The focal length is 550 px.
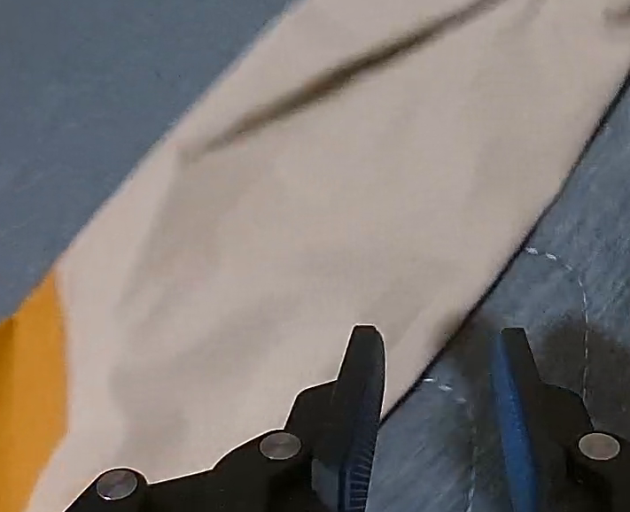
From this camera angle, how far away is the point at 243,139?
22.6cm

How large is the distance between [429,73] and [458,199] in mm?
52

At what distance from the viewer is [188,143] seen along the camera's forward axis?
239 mm

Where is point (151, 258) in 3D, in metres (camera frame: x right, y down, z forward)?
(-0.072, 0.002, 0.233)

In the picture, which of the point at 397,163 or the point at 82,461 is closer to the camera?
the point at 397,163

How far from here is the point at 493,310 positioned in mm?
160

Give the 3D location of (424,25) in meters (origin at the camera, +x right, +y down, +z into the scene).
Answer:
(0.041, -0.090, 0.197)

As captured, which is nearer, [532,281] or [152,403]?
[532,281]

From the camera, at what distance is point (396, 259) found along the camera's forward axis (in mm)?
178

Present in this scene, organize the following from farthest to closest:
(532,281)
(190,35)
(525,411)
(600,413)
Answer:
(190,35) → (532,281) → (600,413) → (525,411)

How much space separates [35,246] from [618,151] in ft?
1.120

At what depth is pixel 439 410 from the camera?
160 mm

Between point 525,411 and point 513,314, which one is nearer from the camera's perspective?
point 525,411

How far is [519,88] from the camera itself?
0.563ft

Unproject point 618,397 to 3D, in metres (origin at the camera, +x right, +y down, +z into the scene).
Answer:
(0.081, 0.041, 0.131)

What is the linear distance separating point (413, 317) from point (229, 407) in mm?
76

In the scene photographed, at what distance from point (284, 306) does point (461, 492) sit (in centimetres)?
8.6

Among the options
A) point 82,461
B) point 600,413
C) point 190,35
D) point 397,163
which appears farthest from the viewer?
point 190,35

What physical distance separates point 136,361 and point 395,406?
0.114 meters

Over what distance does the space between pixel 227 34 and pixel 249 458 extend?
0.267m

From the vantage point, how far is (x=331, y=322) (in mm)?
183

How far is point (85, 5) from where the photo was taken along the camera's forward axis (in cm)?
47.4

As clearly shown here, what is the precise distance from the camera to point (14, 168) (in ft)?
1.350
